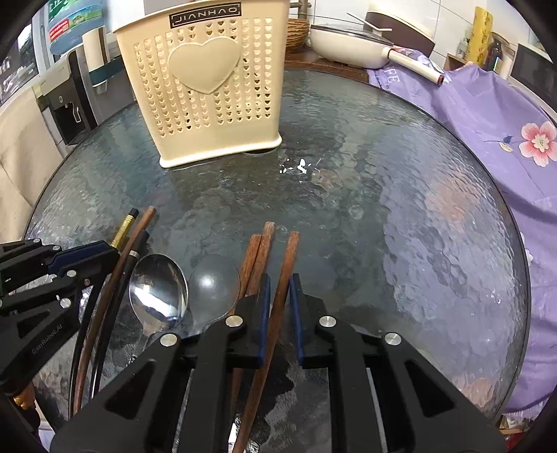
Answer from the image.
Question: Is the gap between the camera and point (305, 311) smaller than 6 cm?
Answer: nope

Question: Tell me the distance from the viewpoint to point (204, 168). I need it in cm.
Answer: Roughly 19.9 cm from the viewpoint.

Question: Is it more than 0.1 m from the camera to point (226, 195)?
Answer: yep

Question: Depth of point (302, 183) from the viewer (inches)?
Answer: That's 7.4 in.

